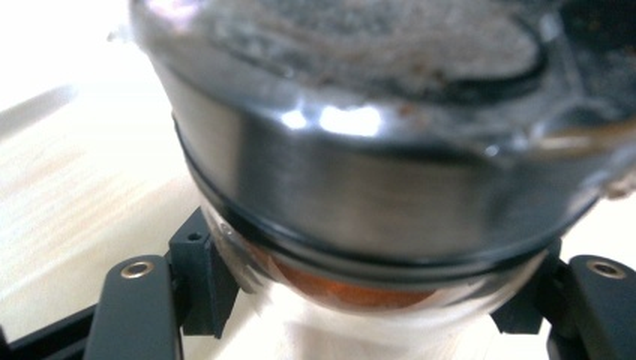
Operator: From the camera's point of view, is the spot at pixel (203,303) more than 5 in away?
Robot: No.
